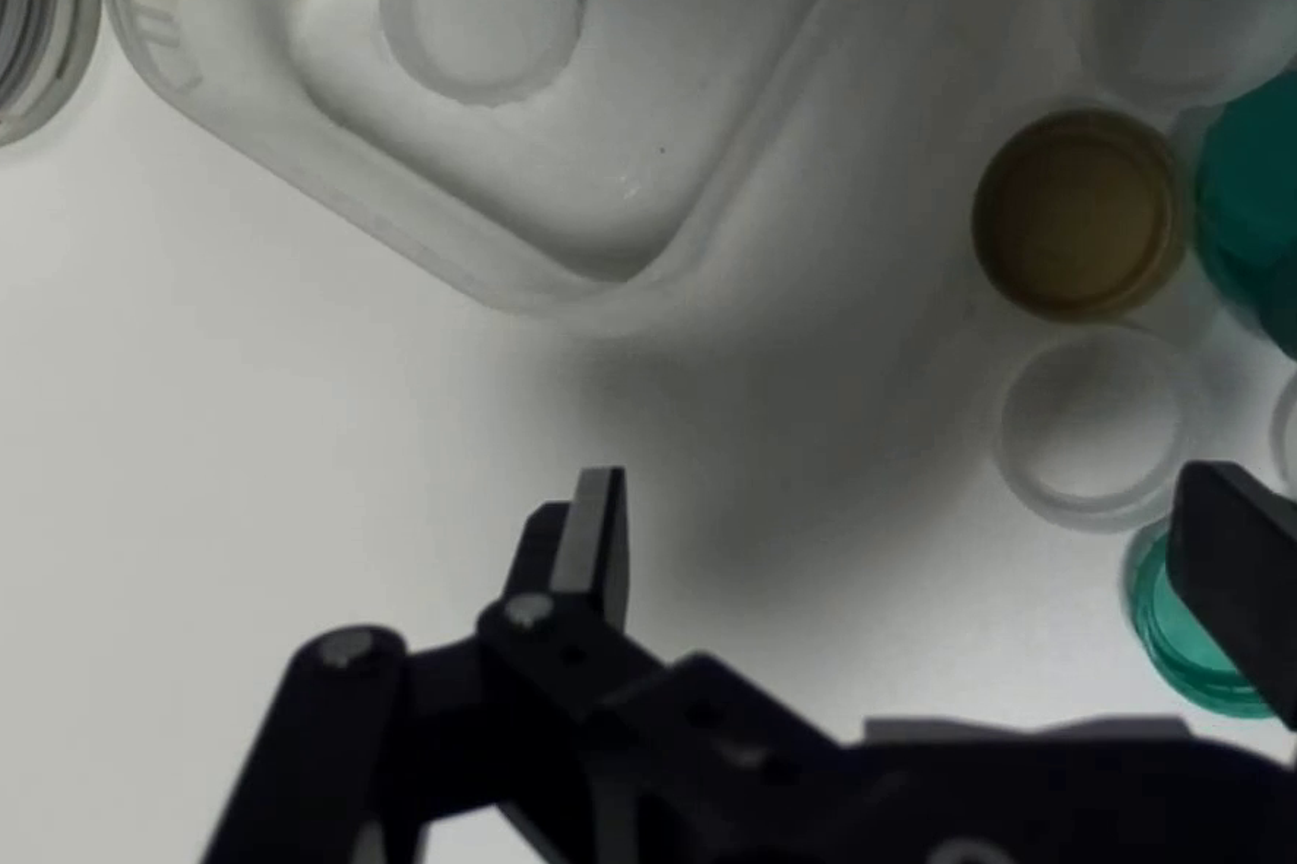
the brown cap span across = 3.9 cm
